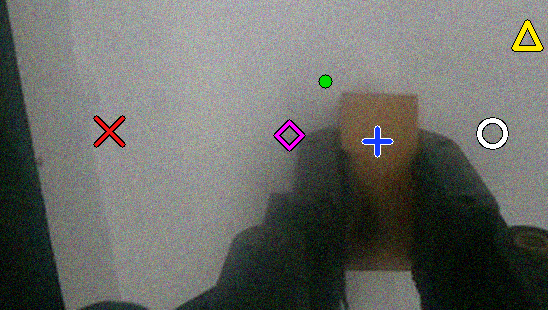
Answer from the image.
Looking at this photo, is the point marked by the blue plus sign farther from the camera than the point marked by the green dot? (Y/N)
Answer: N
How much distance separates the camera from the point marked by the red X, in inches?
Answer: 4.6 inches
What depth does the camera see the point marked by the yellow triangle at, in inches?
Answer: 4.2 inches
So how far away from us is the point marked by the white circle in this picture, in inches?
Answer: 4.3 inches
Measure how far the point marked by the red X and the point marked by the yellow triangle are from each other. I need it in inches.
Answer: 4.0 inches
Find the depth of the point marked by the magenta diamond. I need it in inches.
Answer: 4.5 inches
